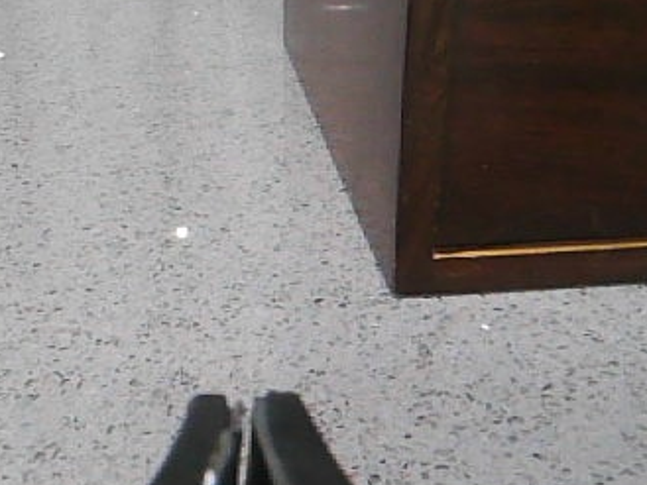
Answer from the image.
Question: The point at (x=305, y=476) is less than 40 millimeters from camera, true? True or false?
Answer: false

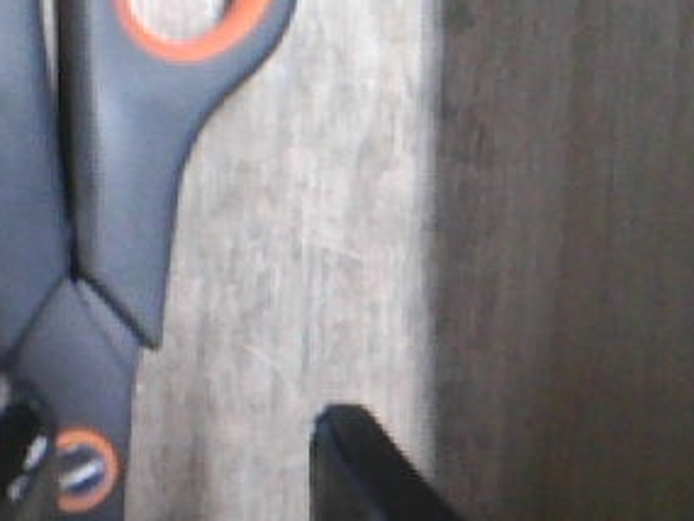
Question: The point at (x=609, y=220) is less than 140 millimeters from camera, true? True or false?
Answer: false

